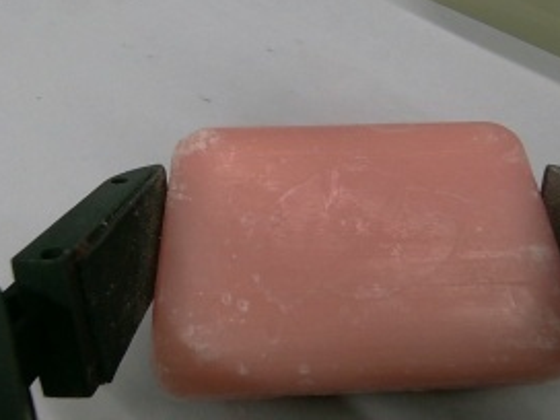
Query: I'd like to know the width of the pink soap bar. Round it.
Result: around 5 cm
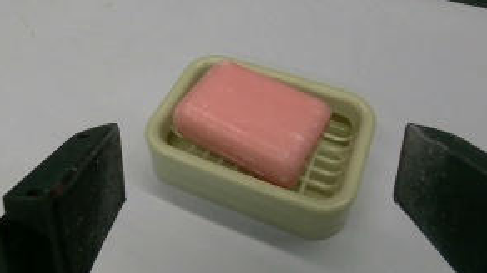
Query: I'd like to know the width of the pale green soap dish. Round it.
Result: around 12 cm
